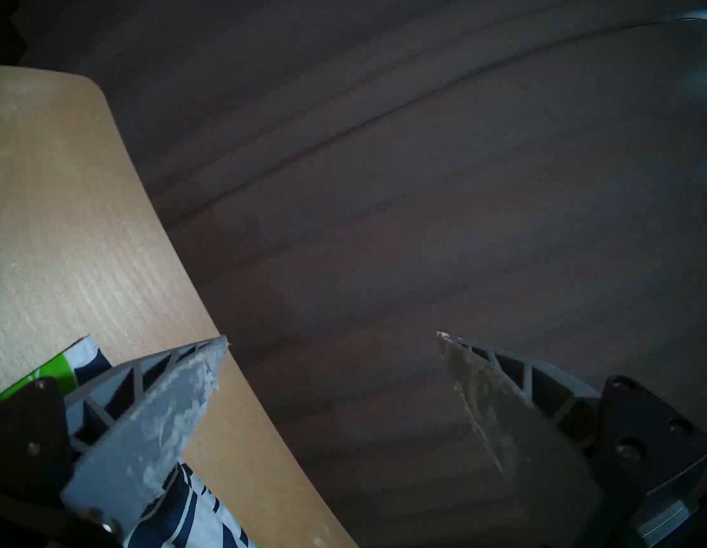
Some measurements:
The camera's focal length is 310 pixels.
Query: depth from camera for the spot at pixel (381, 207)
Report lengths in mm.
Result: I'd say 716 mm.
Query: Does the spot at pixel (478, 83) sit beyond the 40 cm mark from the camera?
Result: yes
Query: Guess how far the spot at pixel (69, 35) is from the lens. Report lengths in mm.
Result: Roughly 605 mm.
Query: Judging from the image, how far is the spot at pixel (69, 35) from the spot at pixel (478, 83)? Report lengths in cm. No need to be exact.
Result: Roughly 111 cm in a straight line.
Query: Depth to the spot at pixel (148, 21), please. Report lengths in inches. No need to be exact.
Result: Approximately 23 in.
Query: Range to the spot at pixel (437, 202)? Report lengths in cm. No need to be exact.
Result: That's 70 cm.
